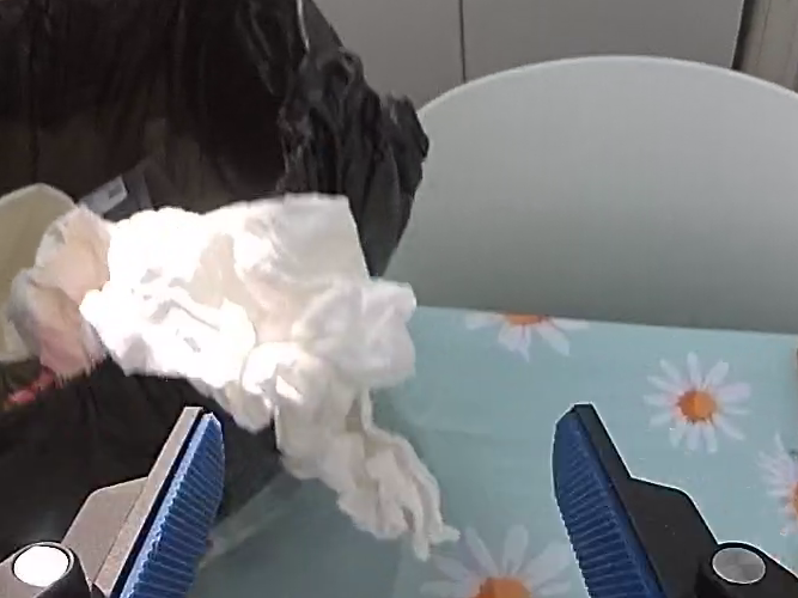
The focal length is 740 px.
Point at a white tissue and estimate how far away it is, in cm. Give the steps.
Position in the image: (261, 304)
Endpoints: (232, 415), (342, 199)
Apparent size = sqrt((342 - 232)**2 + (415 - 199)**2) = 242 px
True size ~ 4.9 cm
Distance from the camera = focal length * true size / apparent size = 740 * 4.9 / 242 = 15.0 cm
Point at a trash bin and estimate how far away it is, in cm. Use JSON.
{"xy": [221, 89], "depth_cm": 31.4}
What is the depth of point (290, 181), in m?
0.19
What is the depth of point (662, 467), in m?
0.30
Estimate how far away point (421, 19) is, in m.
1.27
